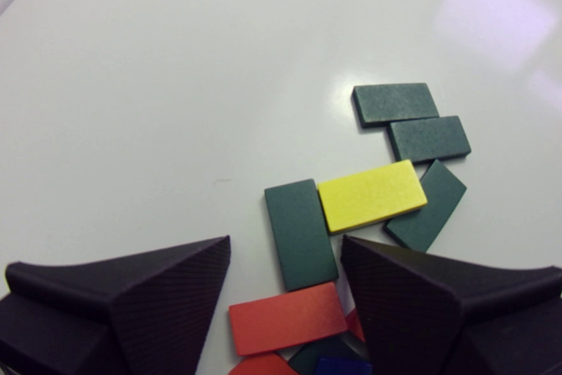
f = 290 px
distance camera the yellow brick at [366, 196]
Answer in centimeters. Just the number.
11.2
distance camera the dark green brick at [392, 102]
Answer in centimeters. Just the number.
13.2
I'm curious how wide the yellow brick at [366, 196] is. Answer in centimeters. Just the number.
2.1
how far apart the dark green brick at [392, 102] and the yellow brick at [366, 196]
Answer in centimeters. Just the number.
5.1
